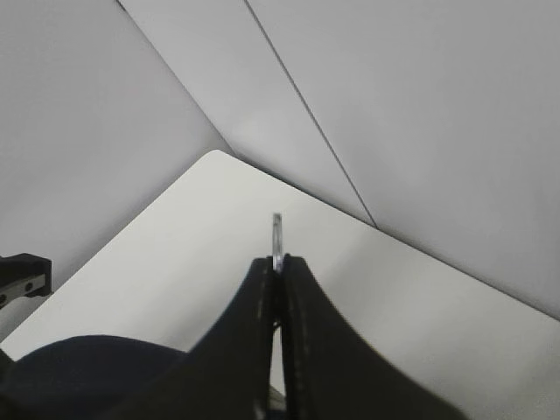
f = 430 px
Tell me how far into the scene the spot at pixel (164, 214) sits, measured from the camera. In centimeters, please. Depth: 69.4 cm.
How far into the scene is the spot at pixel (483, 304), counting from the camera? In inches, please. 12.4 in, roughly.
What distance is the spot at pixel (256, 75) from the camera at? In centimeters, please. It's roughly 39.3 cm from the lens.
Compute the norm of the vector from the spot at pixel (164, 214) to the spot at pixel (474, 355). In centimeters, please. roughly 51.8 cm
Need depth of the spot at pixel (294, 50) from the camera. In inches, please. About 11.7 in from the camera.
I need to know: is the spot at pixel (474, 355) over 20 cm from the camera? yes
